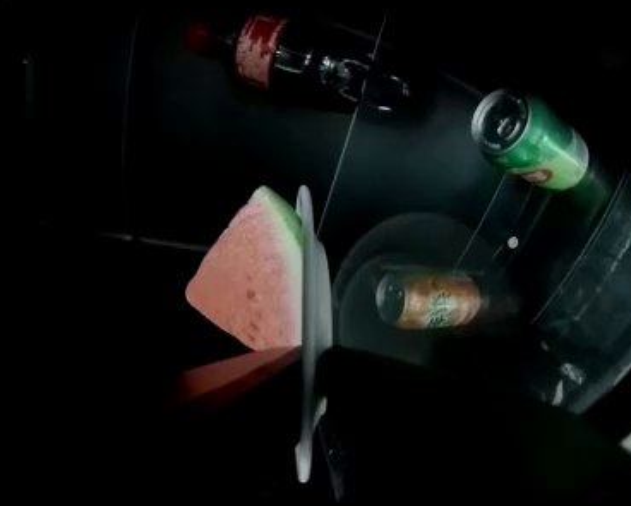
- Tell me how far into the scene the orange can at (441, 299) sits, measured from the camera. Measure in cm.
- Around 24.4 cm.
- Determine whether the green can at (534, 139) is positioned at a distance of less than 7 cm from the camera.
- No.
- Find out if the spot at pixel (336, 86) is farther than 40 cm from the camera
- No.
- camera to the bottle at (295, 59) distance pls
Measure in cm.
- Around 15.4 cm.
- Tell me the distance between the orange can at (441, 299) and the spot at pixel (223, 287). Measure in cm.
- Around 20.9 cm.
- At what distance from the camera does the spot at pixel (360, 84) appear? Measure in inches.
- Around 6.4 in.
